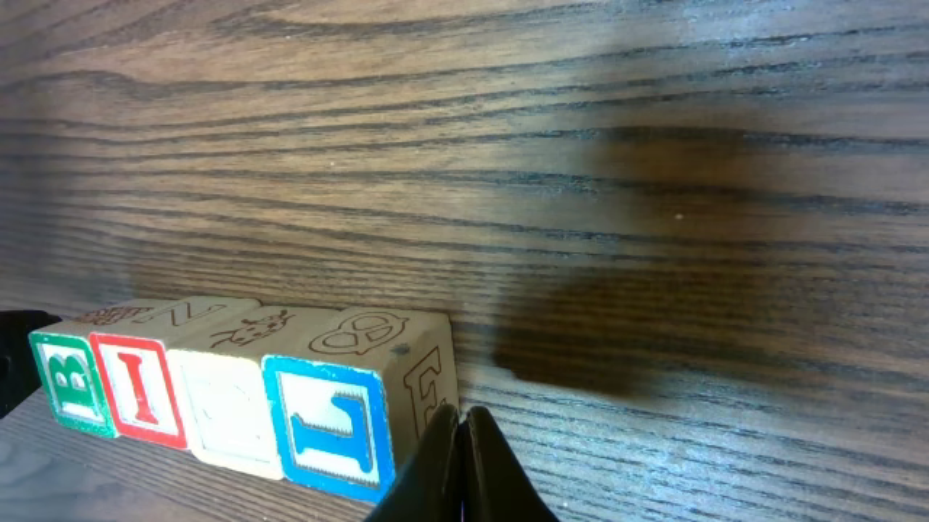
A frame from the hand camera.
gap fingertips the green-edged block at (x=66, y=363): 0.111 metres
